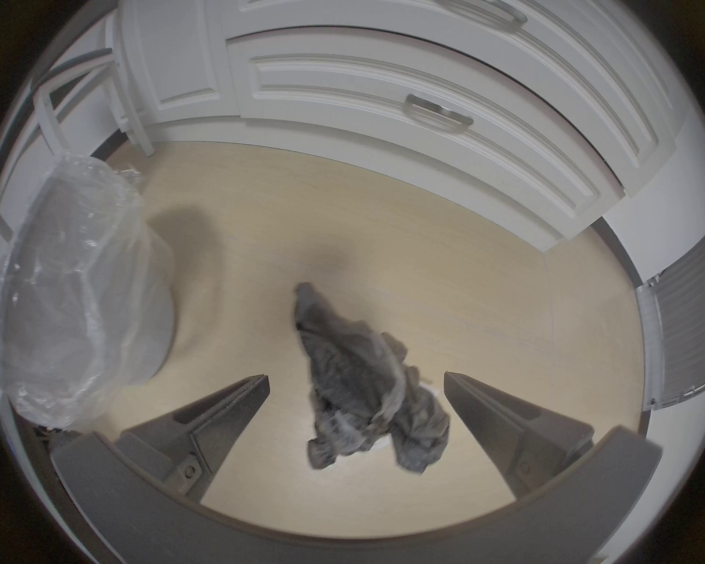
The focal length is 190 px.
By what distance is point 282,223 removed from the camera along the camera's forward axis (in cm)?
29.6

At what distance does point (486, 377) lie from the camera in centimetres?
23.2

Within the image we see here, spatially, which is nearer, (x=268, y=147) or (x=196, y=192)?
(x=196, y=192)

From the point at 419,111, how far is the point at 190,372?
1.661 feet

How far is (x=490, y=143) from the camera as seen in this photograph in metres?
0.23

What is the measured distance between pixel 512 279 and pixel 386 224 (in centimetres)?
27.7

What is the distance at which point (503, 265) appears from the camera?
1.059 ft

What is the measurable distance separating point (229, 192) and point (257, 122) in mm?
185

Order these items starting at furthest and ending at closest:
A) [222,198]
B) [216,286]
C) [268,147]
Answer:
1. [268,147]
2. [222,198]
3. [216,286]

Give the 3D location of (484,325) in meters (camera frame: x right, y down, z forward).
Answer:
(0.212, 0.069, 0.266)

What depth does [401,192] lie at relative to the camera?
0.36 meters

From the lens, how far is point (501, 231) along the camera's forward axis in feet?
1.19

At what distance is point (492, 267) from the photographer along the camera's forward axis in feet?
1.03

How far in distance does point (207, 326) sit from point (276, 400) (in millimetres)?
137

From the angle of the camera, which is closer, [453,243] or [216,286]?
[216,286]

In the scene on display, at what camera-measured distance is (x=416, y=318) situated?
0.26 meters

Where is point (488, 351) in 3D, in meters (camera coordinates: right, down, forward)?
(0.211, 0.108, 0.248)

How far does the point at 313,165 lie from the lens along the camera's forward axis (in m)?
0.36

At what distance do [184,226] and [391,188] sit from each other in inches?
16.16

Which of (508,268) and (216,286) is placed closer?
(216,286)

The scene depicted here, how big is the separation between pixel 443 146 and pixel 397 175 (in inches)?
4.53

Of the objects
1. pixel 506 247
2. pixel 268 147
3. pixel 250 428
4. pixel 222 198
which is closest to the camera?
pixel 250 428

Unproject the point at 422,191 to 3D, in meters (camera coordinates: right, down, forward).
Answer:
(0.148, -0.192, 0.368)
